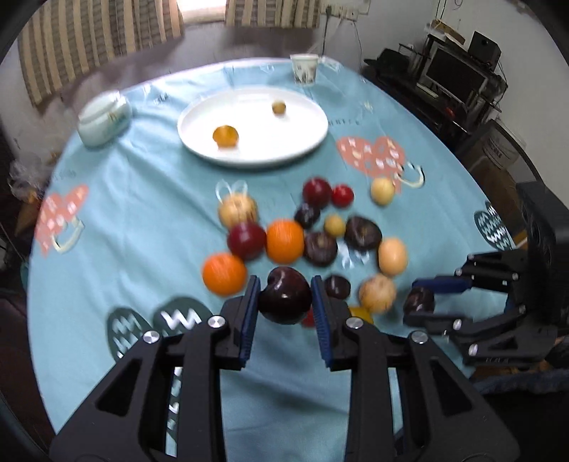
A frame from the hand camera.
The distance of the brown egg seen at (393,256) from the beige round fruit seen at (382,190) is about 9.9 centimetres.
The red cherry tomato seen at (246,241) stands 3.7 centimetres high.
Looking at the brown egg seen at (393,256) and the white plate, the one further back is the white plate.
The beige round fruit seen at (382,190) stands 3.2 centimetres high.
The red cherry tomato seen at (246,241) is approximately 3.8 centimetres in width.
